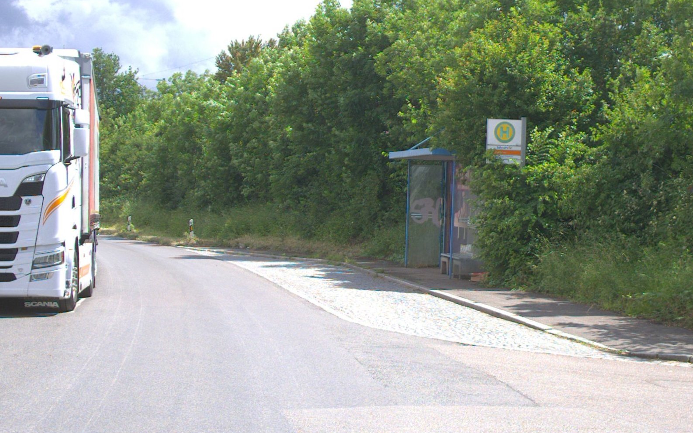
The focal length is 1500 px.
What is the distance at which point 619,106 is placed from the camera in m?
30.2

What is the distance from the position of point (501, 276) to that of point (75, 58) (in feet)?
38.4

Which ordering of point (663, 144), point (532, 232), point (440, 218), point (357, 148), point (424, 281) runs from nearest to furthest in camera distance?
1. point (663, 144)
2. point (532, 232)
3. point (424, 281)
4. point (440, 218)
5. point (357, 148)

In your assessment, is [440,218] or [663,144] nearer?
[663,144]

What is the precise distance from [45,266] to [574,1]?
15907 millimetres

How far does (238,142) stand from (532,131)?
3666cm

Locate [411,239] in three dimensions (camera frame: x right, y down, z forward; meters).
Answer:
(1.86, 0.66, 42.81)

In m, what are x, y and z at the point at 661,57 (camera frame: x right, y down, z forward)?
(6.58, -3.29, 31.17)

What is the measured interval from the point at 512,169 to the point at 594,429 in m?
19.6

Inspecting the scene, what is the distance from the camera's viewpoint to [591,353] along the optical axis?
18.7m

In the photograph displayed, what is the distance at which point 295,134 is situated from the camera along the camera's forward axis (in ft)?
188

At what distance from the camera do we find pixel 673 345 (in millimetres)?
19473

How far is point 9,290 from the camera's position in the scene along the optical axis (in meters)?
21.4

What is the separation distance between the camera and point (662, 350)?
19.0 metres

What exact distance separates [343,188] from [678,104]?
27.9 m

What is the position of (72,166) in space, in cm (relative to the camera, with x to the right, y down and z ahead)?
(-396, -72, 2165)

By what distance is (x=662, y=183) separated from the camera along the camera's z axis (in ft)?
87.2

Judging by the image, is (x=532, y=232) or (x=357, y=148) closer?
(x=532, y=232)

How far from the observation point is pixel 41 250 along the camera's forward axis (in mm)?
21484

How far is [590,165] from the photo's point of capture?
30.2 m

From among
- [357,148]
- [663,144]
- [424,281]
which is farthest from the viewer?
[357,148]

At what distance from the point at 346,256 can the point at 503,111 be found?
11.7 m

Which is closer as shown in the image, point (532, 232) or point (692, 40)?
point (692, 40)
